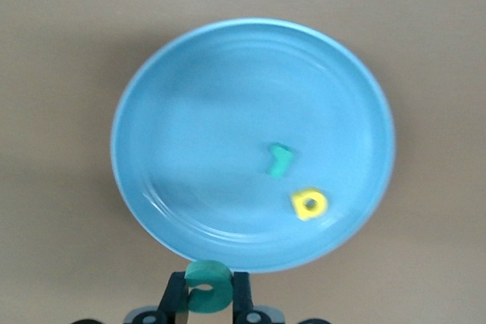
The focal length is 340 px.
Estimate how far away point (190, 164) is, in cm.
26.5
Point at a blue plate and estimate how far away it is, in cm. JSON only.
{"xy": [239, 87], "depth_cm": 23.9}
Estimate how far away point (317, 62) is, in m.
0.229
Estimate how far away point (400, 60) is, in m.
0.234
